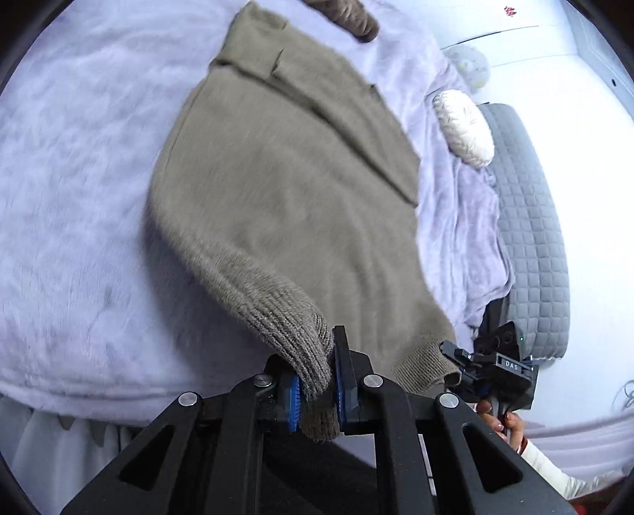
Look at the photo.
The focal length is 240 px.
How far from the camera would you say the point at (371, 148) is?
(A) 84.3 centimetres (B) 54.8 centimetres (C) 35.6 centimetres (D) 23.2 centimetres

(C)

the depth at the point at (271, 214)?
(A) 21.3 centimetres (B) 13.8 centimetres

(A)

Estimate how far from the lens the point at (389, 130) is.
(A) 68.4 centimetres (B) 25.8 centimetres (C) 42.0 centimetres (D) 15.8 centimetres

(C)

